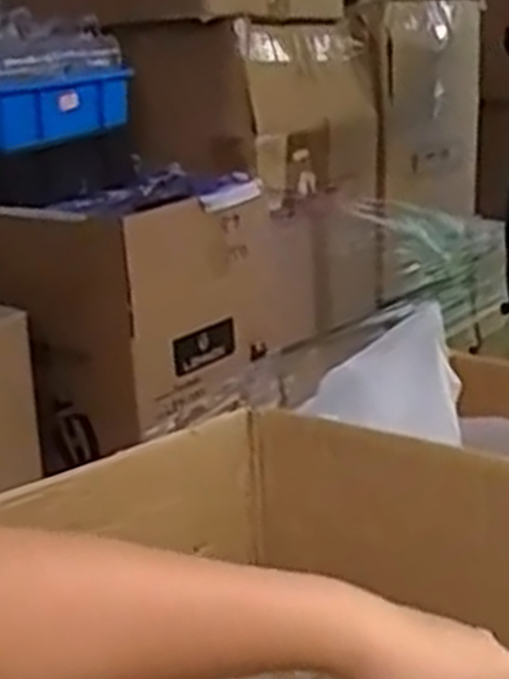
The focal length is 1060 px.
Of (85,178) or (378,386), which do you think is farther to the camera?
(85,178)

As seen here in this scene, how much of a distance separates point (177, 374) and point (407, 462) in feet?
2.549

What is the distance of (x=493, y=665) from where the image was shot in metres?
0.501

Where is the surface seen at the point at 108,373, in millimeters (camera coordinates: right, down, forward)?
(-209, 49, 1509)

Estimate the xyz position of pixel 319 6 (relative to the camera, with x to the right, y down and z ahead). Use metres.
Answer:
(0.128, -0.667, 2.189)

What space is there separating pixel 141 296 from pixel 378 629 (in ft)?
3.299

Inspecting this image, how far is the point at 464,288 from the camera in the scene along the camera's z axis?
7.871 feet

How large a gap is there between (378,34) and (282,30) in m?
0.175

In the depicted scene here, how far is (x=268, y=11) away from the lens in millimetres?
1707

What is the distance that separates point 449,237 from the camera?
2118mm

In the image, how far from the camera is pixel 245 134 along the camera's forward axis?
1715 millimetres

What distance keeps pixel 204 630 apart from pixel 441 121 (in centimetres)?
189.2

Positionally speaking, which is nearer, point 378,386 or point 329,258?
point 378,386

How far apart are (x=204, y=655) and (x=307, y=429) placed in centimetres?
37.4

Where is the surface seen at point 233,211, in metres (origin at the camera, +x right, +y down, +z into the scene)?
(-0.033, -0.188, 1.588)

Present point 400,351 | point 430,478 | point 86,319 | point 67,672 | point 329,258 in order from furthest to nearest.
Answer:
point 329,258, point 86,319, point 400,351, point 430,478, point 67,672

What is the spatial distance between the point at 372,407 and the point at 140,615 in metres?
0.619

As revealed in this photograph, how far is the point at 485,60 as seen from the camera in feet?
7.520

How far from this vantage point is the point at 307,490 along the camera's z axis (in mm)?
824

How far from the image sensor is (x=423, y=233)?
2.076 metres

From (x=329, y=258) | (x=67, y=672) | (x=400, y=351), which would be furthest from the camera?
(x=329, y=258)

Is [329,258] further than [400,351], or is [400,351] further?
[329,258]

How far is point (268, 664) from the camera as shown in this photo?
472 millimetres
